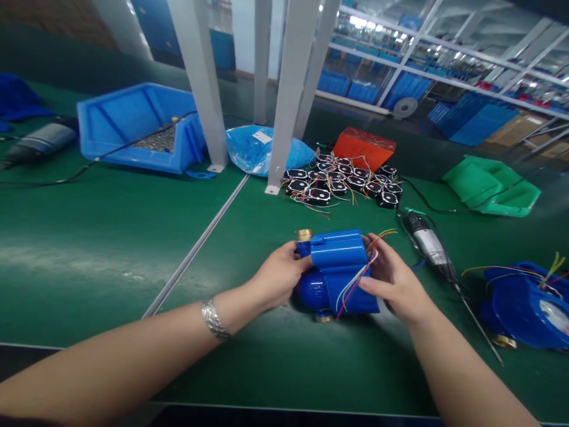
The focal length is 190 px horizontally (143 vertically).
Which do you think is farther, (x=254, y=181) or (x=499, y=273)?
(x=254, y=181)

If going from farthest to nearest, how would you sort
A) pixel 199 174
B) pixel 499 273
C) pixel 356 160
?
pixel 356 160
pixel 199 174
pixel 499 273

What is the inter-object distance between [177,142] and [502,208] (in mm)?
831

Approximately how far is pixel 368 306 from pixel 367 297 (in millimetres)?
17

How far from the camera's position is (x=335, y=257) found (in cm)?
19.9

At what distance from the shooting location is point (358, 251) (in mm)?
188

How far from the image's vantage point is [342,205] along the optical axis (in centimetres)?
43.8

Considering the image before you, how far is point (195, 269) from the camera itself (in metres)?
0.301

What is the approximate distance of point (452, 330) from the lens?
0.563 feet

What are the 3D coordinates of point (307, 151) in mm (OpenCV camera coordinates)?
(64, -218, 494)

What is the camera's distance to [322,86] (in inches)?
134.58

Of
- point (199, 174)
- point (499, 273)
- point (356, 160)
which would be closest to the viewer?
point (499, 273)

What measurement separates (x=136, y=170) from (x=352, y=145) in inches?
20.30

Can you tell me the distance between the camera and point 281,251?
0.838ft

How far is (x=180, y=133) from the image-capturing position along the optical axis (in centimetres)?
37.8

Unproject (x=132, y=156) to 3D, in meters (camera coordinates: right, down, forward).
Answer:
(-0.274, -0.139, 0.394)

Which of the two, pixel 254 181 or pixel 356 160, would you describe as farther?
pixel 356 160

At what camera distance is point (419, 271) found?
33.7 centimetres

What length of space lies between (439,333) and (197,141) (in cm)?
57.2

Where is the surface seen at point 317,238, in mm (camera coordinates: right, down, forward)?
(39, 39, 216)

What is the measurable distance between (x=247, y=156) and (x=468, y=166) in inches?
26.24

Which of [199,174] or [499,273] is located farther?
[199,174]

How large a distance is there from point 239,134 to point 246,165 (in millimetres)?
105
